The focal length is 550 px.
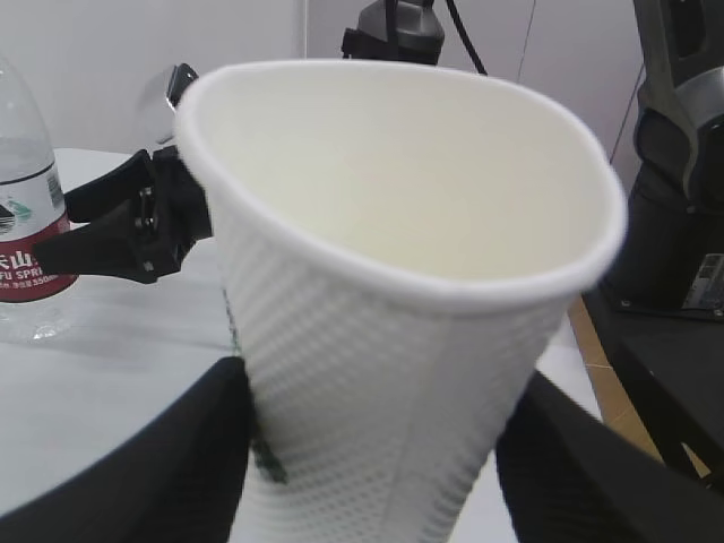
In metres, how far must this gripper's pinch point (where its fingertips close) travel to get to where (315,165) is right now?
0.053

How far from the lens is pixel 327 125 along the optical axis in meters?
0.120

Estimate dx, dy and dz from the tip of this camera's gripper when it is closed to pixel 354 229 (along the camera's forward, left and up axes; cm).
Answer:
(1.5, 0.4, 3.8)

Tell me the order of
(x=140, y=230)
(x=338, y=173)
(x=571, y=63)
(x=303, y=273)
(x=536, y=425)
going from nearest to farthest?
(x=303, y=273) → (x=536, y=425) → (x=338, y=173) → (x=140, y=230) → (x=571, y=63)

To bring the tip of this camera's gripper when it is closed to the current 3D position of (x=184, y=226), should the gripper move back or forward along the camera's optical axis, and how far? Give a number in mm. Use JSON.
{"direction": "forward", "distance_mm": 246}

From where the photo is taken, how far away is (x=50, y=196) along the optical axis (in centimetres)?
37.1

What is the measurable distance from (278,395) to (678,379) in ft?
1.314

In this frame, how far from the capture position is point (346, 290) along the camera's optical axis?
0.069 meters

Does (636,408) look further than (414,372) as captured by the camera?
Yes

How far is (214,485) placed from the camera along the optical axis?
9.6cm

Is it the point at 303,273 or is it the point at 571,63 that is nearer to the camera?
the point at 303,273

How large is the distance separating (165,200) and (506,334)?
1.051 ft

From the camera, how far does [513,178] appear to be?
11.4cm

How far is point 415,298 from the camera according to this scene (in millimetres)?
65

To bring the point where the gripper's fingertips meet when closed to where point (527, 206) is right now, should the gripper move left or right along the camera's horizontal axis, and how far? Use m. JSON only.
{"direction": "right", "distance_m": 0.031}

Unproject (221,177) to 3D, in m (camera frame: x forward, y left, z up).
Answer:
(0.074, 0.019, 0.010)

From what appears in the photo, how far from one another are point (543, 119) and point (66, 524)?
9.7 cm

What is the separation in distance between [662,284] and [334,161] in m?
0.393

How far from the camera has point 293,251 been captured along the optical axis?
70 mm

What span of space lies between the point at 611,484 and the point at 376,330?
0.120ft

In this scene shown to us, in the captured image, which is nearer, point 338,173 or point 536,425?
point 536,425

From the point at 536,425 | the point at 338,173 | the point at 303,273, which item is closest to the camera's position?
the point at 303,273

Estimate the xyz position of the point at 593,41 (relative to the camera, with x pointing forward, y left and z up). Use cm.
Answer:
(177.1, -73.0, 66.9)

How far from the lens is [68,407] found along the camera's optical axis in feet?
1.188

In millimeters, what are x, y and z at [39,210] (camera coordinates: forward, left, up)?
(366, 210, 28)

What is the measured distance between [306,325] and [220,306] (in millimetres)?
401

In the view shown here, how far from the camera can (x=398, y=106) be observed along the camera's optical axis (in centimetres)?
12.1
